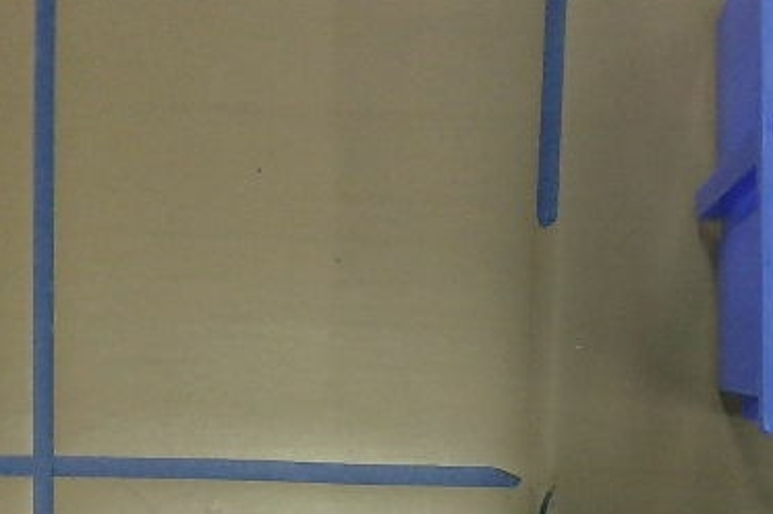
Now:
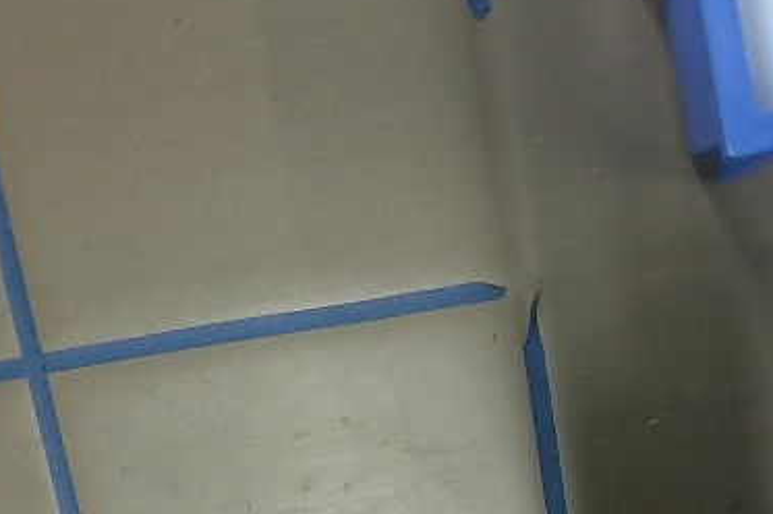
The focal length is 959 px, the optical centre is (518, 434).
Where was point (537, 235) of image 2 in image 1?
[562, 434]
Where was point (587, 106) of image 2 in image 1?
[631, 324]
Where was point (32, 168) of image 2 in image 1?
[86, 280]
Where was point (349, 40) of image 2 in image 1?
[417, 221]
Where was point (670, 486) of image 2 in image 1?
out of view
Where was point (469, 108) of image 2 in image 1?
[519, 304]
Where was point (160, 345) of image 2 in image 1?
[173, 470]
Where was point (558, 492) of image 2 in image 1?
out of view
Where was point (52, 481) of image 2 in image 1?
out of view
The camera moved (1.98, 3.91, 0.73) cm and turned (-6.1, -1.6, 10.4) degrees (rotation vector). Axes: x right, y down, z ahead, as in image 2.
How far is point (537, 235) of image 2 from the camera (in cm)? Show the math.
Same point in image 1: (562, 434)
Lens distortion: small
Corrected for the turn = (562, 434) rotated by (6.1, 1.6, -10.4) degrees = (579, 322)
Parallax in y = 322 - 235 = 87 px
Pixels from centre = 322 - 434 = -112 px
Depth = (focal length * move down - pixels from centre * move ahead) / parallax = (959 * 3.91 - (-112) * 0.73) / 87 = (3749.69 - (-81.76)) / 87 = 3831.45 / 87 = 44.0 cm
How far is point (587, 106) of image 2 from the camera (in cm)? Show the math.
Same point in image 1: (631, 324)
Lens distortion: small
Corrected for the turn = (631, 324) rotated by (6.1, 1.6, -10.4) degrees = (629, 197)
Parallax in y = 197 - 106 = 91 px
Pixels from centre = 197 - 434 = -237 px
Depth = (focal length * move down - pixels from centre * move ahead) / parallax = (959 * 3.91 - (-237) * 0.73) / 91 = (3749.69 - (-173.01)) / 91 = 3922.7 / 91 = 43.1 cm
